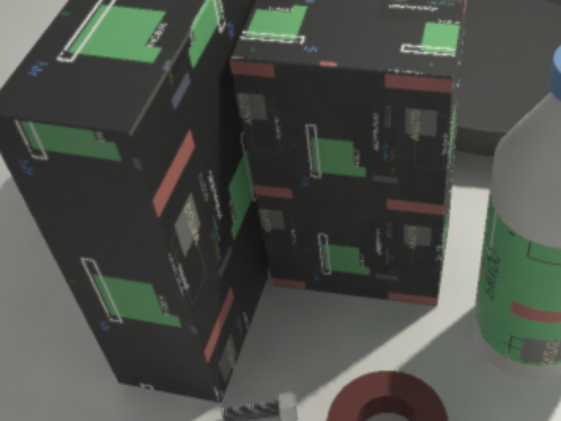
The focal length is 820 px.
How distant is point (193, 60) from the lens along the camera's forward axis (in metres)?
0.349

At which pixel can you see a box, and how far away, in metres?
(148, 147), 0.320 metres

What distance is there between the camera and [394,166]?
0.400 m

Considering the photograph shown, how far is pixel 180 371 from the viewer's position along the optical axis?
17.17 inches

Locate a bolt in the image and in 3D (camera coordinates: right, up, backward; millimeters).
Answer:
(263,410), at (-8, -107, -435)

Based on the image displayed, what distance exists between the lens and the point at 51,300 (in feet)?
1.687

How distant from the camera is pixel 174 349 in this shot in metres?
0.419

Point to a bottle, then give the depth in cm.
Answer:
(558,216), 34.1 cm
